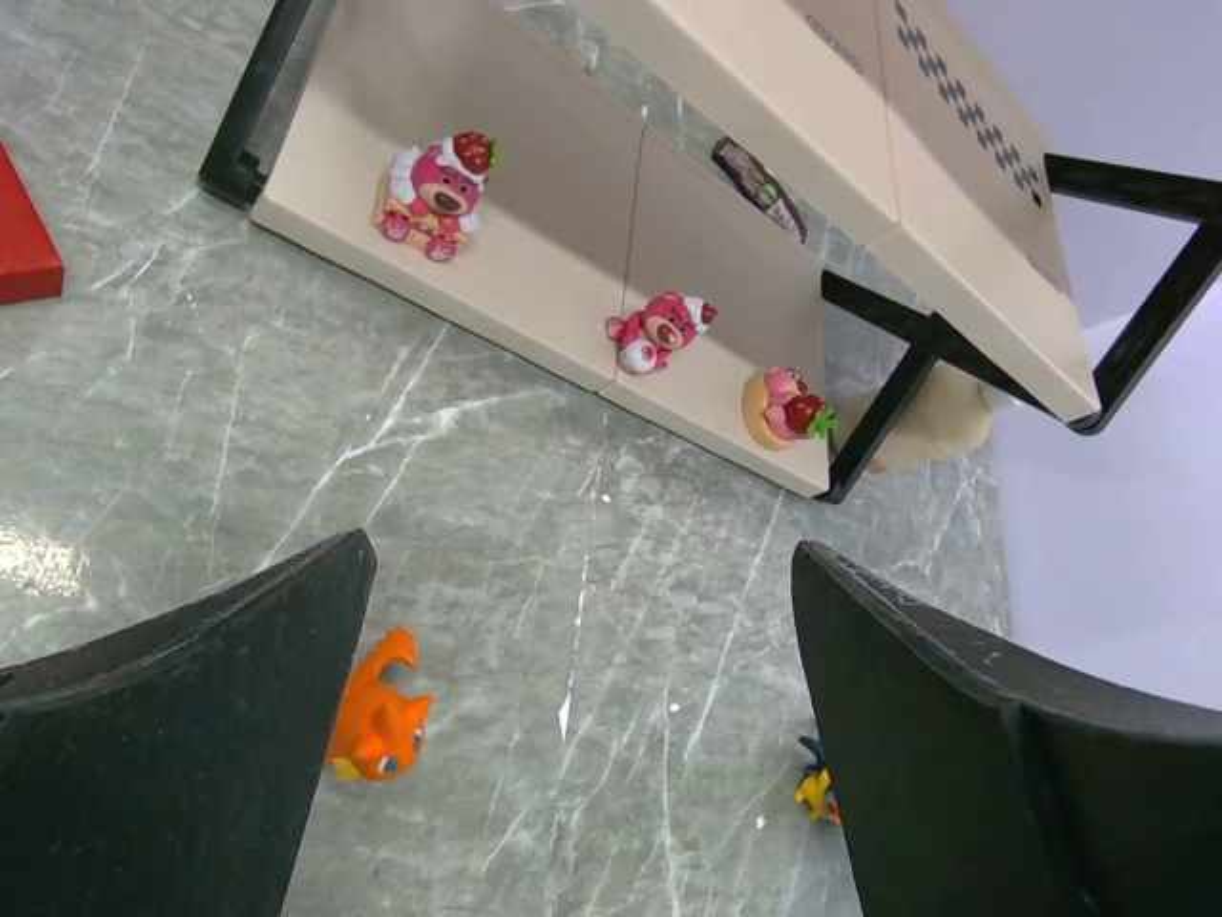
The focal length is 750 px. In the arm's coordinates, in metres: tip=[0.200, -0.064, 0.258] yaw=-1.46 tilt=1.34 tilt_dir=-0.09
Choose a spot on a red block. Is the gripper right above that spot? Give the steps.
Red block: pixel (31, 266)
Spot straight below the gripper: (224, 662)
Error right in the picture ≈ -0.108 m
Error up in the picture ≈ 0.143 m
Picture right, in the arm's axes = (cos(yaw), sin(yaw)) = (cos(-1.46), sin(-1.46)) = (0.111, -0.994)
Picture up, in the arm's axes = (-sin(yaw), cos(yaw)) = (0.994, 0.111)
Move = error right × picture right + error up × picture up = -0.108 × (0.111, -0.994) + 0.143 × (0.994, 0.111) = (0.130, 0.123) m
New position = tip + move = (0.200, -0.064) + (0.130, 0.123) = (0.330, 0.059) m
Distance to move = √(0.130² + 0.123²) = 0.179 m
Lined up (within 0.02 m)? 0.179 ≥ 0.02, so no
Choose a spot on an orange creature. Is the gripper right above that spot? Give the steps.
Orange creature: pixel (379, 725)
Spot straight below the gripper: (224, 662)
Error right in the picture ≈ 0.048 m
Error up in the picture ≈ -0.026 m
Picture right, in the arm's axes = (cos(yaw), sin(yaw)) = (cos(-1.46), sin(-1.46)) = (0.111, -0.994)
Picture up, in the arm's axes = (-sin(yaw), cos(yaw)) = (0.994, 0.111)
Move = error right × picture right + error up × picture up = 0.048 × (0.111, -0.994) + (-0.026) × (0.994, 0.111) = (-0.021, -0.051) m
New position = tip + move = (0.200, -0.064) + (-0.021, -0.051) = (0.179, -0.115) m
Distance to move = √((-0.021)² + (-0.051)²) = 0.055 m
Lined up (within 0.02 m)? 0.055 ≥ 0.02, so no
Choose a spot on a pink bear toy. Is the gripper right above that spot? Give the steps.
Pink bear toy: pixel (673, 319)
Spot straight below the gripper: (224, 662)
Error right in the picture ≈ 0.198 m
Error up in the picture ≈ 0.219 m
Picture right, in the arm's axes = (cos(yaw), sin(yaw)) = (cos(-1.46), sin(-1.46)) = (0.111, -0.994)
Picture up, in the arm's axes = (-sin(yaw), cos(yaw)) = (0.994, 0.111)
Move = error right × picture right + error up × picture up = 0.198 × (0.111, -0.994) + 0.219 × (0.994, 0.111) = (0.240, -0.173) m
New position = tip + move = (0.200, -0.064) + (0.240, -0.173) = (0.440, -0.237) m
Distance to move = √(0.240² + (-0.173)²) = 0.296 m
Lined up (within 0.02 m)? 0.296 ≥ 0.02, so no
